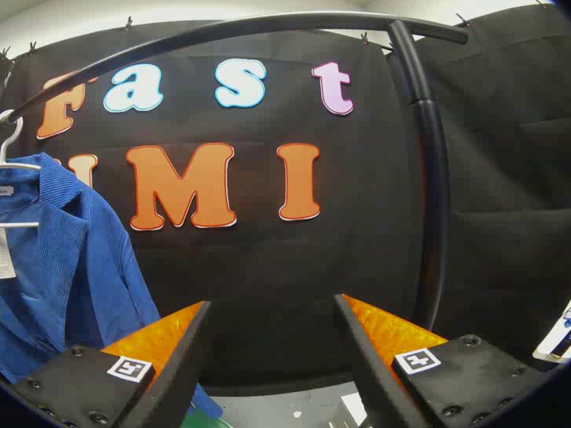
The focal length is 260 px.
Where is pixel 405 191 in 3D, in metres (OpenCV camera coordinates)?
(0.576, -0.111, 1.105)

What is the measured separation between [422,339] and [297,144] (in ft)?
3.042

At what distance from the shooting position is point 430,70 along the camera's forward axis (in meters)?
0.920

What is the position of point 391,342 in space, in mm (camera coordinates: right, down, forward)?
(48, 65, 91)

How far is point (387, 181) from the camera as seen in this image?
1.069 metres

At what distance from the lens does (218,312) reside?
2.969ft

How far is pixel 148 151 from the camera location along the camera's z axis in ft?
2.551

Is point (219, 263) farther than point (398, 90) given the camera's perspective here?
No

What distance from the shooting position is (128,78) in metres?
0.725

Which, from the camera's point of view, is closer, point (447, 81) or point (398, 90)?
point (447, 81)

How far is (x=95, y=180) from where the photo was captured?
0.713m

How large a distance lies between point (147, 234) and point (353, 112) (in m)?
1.023

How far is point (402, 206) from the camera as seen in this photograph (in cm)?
110.4

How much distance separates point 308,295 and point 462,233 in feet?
2.476

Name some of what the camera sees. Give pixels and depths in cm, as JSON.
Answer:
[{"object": "jacket", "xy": [61, 276], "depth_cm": 24.1}]

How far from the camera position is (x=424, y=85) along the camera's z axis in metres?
0.128

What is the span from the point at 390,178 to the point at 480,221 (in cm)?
49.1

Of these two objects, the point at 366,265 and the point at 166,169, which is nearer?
the point at 166,169
